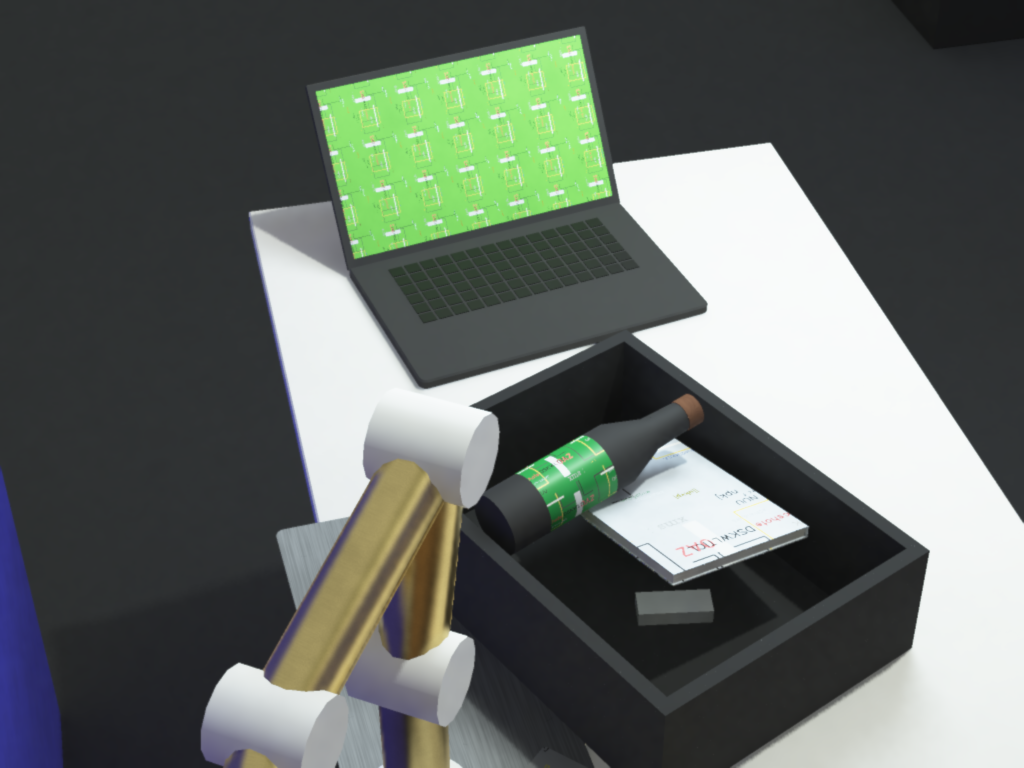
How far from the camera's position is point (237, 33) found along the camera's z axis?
14.104 feet

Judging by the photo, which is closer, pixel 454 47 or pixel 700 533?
pixel 700 533

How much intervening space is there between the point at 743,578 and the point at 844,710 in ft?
0.570

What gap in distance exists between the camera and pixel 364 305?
2055 millimetres

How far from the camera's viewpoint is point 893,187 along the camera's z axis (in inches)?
147.79

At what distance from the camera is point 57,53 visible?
4.230 meters

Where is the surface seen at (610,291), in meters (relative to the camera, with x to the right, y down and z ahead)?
(0.110, -0.103, 2.052)

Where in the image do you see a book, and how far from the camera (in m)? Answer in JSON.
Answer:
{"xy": [691, 517], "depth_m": 1.631}

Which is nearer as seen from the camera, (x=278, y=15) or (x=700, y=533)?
(x=700, y=533)

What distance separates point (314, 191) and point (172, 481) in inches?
35.71

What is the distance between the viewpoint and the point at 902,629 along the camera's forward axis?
5.278 ft

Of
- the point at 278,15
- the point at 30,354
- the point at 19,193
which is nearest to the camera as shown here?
the point at 30,354

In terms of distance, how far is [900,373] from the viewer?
6.401ft

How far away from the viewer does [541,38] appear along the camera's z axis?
2.143 m

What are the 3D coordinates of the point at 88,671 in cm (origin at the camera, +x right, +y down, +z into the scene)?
(-63.0, 42.8, 273.1)

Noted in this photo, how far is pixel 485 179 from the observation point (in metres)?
2.135

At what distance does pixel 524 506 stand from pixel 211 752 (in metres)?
0.441

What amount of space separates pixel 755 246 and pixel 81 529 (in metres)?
1.346

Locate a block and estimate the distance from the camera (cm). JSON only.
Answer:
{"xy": [674, 607], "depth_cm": 165.8}
